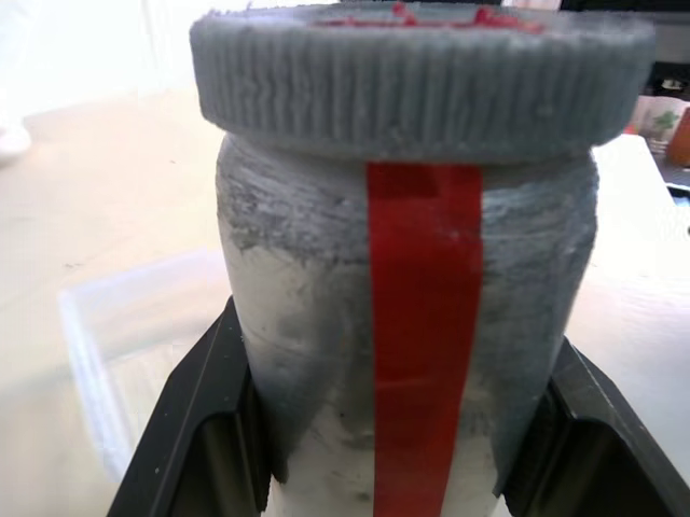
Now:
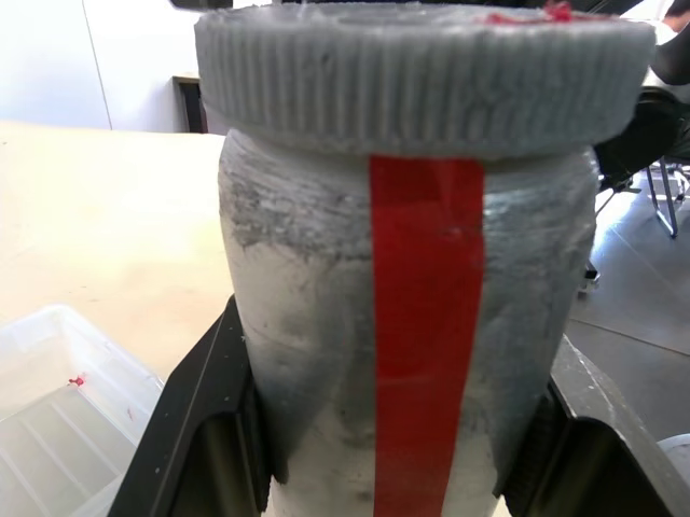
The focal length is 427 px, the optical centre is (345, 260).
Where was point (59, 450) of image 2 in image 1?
hidden
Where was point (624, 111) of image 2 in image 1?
on the gripper
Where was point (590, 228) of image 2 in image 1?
on the gripper
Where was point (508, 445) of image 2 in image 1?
on the gripper
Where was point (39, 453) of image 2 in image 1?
hidden
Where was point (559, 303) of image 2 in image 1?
on the gripper
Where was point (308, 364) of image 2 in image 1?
moved
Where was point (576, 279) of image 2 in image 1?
on the gripper
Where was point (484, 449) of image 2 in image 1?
on the gripper
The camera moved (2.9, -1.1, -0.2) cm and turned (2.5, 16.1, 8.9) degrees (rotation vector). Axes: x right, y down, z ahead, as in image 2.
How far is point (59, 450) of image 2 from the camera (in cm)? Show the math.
Same point in image 1: hidden, so can't triangulate
Depth by eye ≈ 19.4 cm
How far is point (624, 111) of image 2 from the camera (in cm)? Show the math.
Same point in image 1: it moves with the camera, so can't triangulate
Depth by eye ≈ 5.3 cm
